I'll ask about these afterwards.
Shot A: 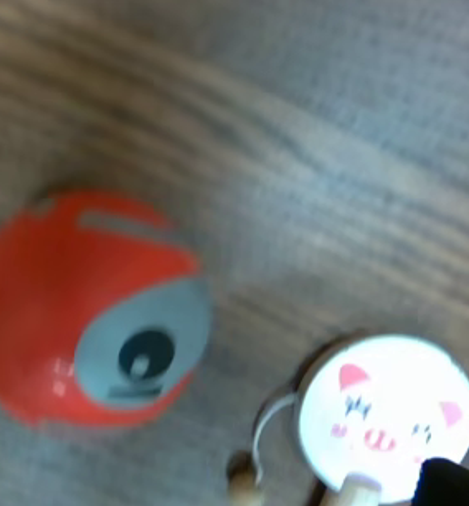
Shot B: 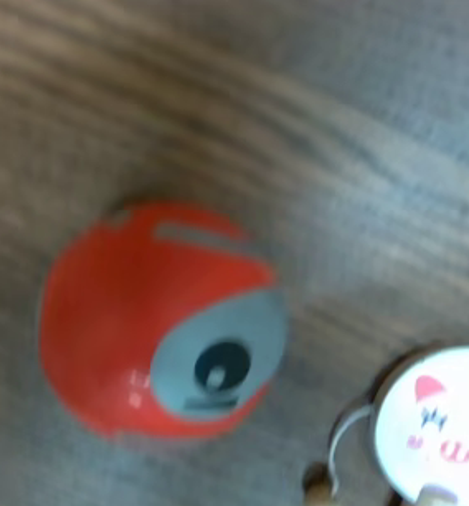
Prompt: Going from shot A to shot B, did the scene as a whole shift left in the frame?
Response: No

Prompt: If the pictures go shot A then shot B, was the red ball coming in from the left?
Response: Yes

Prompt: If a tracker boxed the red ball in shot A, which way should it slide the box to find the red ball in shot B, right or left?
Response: Right

